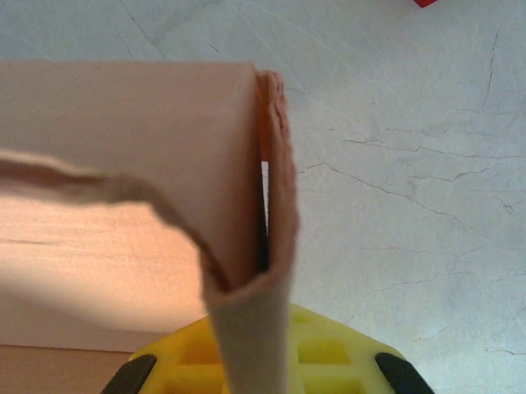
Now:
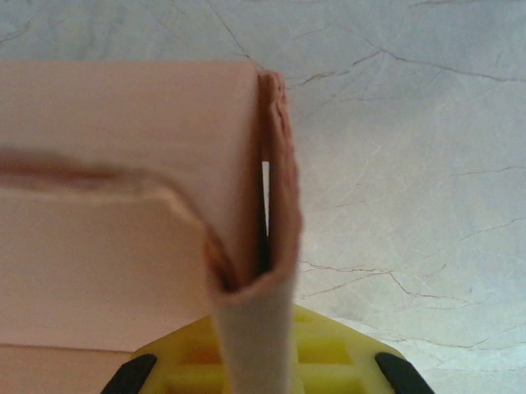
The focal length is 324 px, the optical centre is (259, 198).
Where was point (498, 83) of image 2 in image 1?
[386, 193]
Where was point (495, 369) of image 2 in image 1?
out of view
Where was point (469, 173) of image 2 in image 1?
[370, 249]
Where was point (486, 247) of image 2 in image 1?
[379, 303]
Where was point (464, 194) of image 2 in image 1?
[367, 263]
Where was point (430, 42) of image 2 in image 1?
[351, 163]
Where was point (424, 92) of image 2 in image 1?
[346, 192]
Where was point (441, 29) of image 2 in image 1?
[357, 157]
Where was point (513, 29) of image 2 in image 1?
[393, 164]
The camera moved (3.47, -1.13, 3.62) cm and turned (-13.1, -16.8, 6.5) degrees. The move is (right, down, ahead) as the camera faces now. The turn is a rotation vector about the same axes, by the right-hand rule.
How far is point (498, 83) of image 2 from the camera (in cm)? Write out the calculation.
Same point in image 1: (386, 193)
Lens distortion: small
Without the rotation = (386, 193) rotated by (13.1, 16.8, -6.5) degrees = (516, 84)
Parallax in x = 516 − 498 = 18 px
Pixels from centre = 516 − 259 = 257 px
Depth = (focal length × move right − pixels from centre × move ahead) / parallax = (324 × 3.47 − 257 × 3.62) / 18 = (1124.28 − 930.34) / 18 = 193.94 / 18 = 10.8 cm
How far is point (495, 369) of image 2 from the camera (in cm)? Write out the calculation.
Same point in image 1: out of view, so can't triangulate
Depth ≈ 15.8 cm
